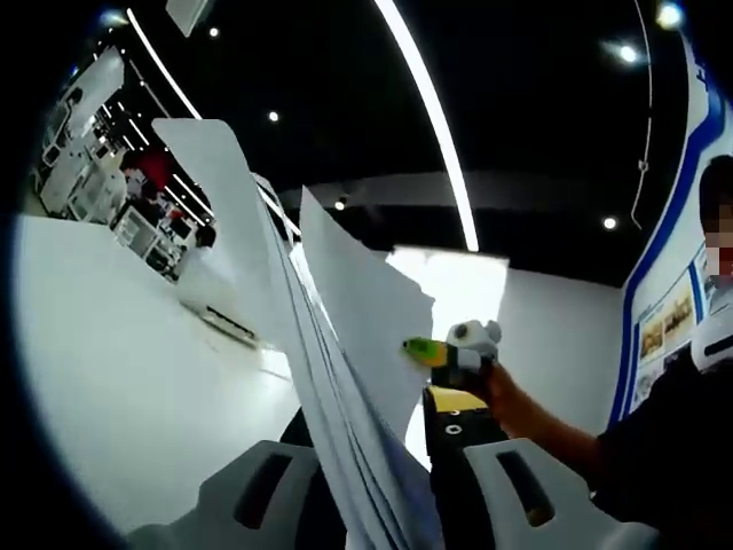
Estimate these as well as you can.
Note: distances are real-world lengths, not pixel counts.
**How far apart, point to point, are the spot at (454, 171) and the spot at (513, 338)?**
Measured point to point, the spot at (454, 171) and the spot at (513, 338) are 1.77 metres apart.

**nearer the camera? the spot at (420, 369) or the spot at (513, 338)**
Comparing the spot at (420, 369) with the spot at (513, 338), the nearer to the camera is the spot at (420, 369).

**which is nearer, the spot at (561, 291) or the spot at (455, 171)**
Of the spot at (455, 171) and the spot at (561, 291), the one nearer the lens is the spot at (455, 171).

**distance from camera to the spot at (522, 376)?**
The depth of the spot at (522, 376) is 2.00 metres.

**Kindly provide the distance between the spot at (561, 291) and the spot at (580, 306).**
The real-world distance between the spot at (561, 291) and the spot at (580, 306) is approximately 0.30 metres.

